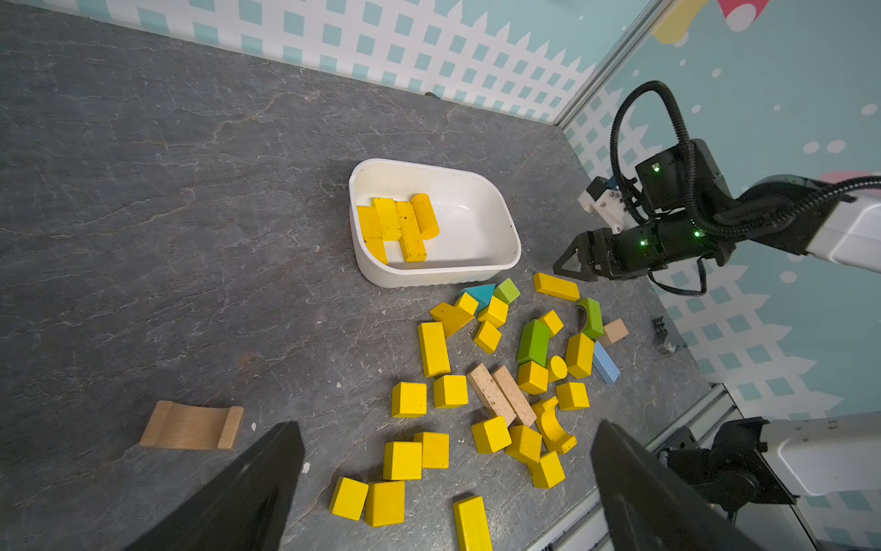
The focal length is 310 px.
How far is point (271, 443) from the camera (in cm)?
8.2
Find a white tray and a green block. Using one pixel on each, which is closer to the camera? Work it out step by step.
White tray: pixel (475, 247), depth ≈ 50.7 cm
Green block: pixel (537, 331), depth ≈ 45.0 cm
Compare the depths: 45.0 < 50.7
Closer: green block
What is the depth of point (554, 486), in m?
0.356
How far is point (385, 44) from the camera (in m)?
0.577
